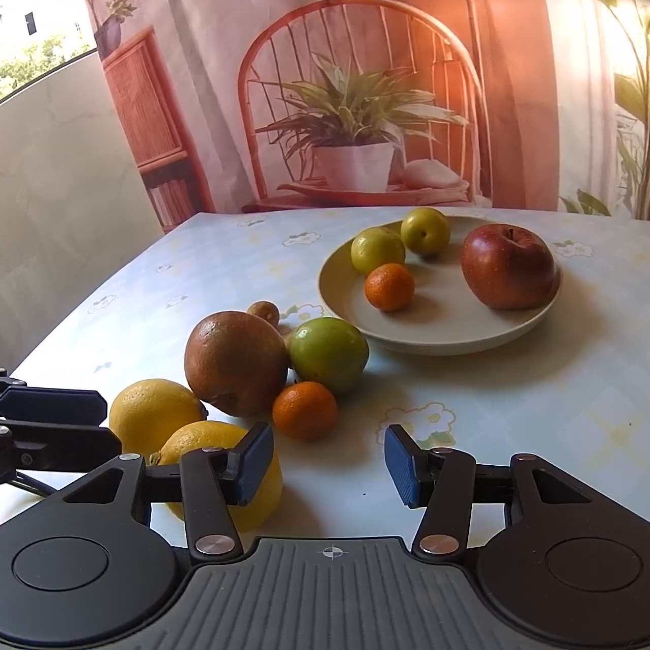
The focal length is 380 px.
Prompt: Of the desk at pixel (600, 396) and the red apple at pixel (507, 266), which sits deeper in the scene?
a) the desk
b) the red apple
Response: b

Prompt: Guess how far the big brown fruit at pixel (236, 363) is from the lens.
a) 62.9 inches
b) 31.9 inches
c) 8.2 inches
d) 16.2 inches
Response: c

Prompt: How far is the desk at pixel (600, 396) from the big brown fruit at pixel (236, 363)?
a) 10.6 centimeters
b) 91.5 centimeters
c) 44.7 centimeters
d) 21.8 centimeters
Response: d

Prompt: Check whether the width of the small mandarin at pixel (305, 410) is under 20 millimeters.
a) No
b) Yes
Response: a

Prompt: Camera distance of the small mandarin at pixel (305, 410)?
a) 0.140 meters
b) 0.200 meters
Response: b

